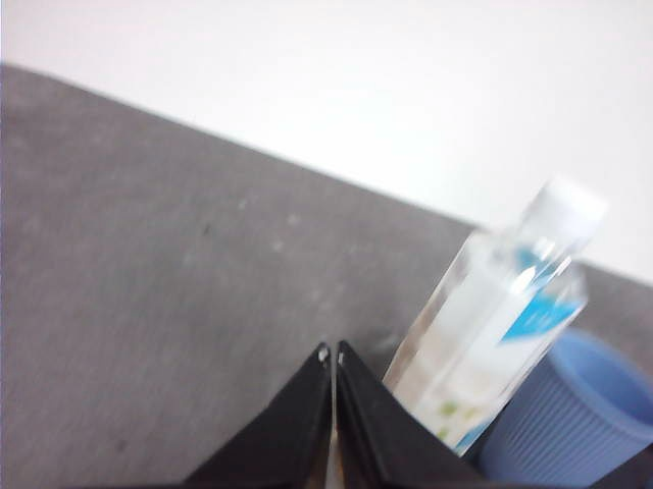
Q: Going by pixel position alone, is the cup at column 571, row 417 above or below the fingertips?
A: In the 2D image, the cup at column 571, row 417 is below the fingertips.
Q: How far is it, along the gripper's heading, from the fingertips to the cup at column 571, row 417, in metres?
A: 0.123 m more.
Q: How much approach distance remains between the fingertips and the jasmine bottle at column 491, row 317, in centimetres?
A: About 8.7 cm along the axis.
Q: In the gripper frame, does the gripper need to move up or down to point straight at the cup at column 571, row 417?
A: Move down.
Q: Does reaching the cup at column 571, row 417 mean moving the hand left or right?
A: Going by the photo, right.
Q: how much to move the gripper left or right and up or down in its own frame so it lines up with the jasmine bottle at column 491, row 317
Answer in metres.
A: Move 0.072 m right and 0.037 m down.
